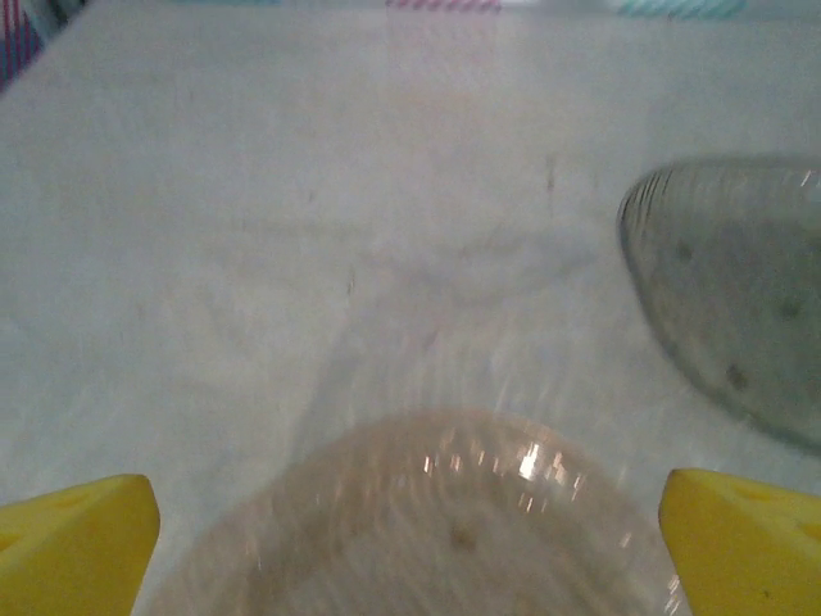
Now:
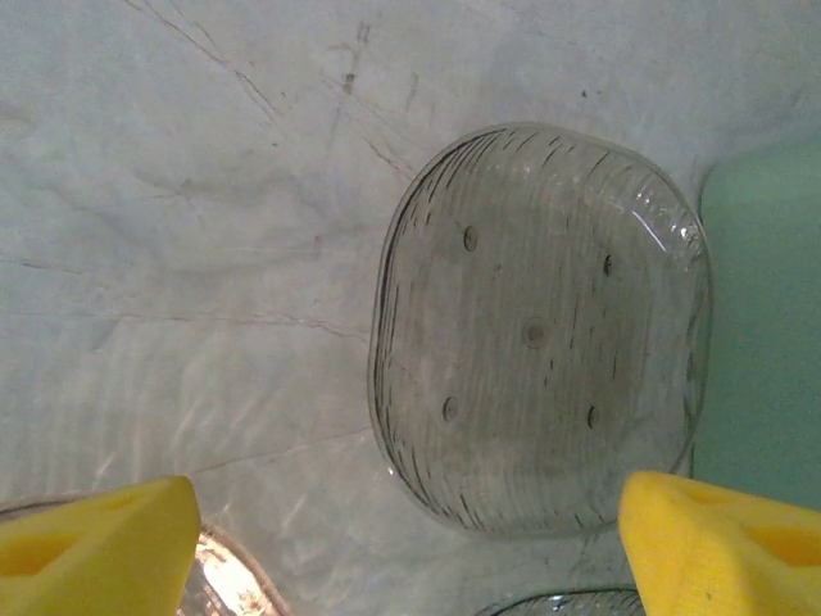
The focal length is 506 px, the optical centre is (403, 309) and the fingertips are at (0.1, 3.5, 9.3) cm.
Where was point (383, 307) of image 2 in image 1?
[641, 294]
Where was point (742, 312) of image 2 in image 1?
out of view
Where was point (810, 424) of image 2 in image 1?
out of view
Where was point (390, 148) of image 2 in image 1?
[593, 212]
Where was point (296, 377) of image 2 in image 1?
[581, 361]
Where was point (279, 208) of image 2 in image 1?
[528, 256]
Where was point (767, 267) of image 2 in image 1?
out of view
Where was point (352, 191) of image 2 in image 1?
[577, 239]
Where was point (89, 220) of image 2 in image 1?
[409, 278]
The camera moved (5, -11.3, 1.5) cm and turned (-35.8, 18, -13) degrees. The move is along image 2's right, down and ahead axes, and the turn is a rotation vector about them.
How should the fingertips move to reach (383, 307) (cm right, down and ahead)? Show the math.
Same point in image 1: (641, 294)
Lens distortion: small
Corrected for the turn = (641, 294) rotated by (35.8, -18, 13) degrees = (528, -8)
Disparity in y = -8 − 307 = -315 px
Pixels from centre = -8 − 309 = -317 px
Depth = (focal length × move down − pixels from centre × move ahead) / disparity = (506 × (-11.3) − (-317) × 1.5) / (-315) = (-5717.8 − (-475.5)) / (-315) = -5242.3 / (-315) = 16.6 cm
Right of the camera = (x − centre x) × depth / focal length = (383 − 403) × 16.6 / 506 = -0.7 cm
Down from the camera = (y − centre y) × depth / focal length = (307 − 309) × 16.6 / 506 = -0.1 cm
From the fingertips = (right, down, depth) − fingertips = (-0.7, -0.1, 16.6) − (0.1, 3.5, 9.3) = (-0.8, -3.6, 7.3) cm
Between the fingers? no
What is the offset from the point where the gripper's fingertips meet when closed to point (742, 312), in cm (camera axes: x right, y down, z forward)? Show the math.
Same point in image 1: out of view, so can't triangulate
Depth ≈ 20.6 cm
Right of the camera ≈ 14.0 cm
Down from the camera ≈ 0.1 cm
From the fingertips = (right, down, depth) − fingertips = (14.0, 0.1, 20.6) − (0.1, 3.5, 9.3) = (13.9, -3.4, 11.3) cm
Between the fingers? no
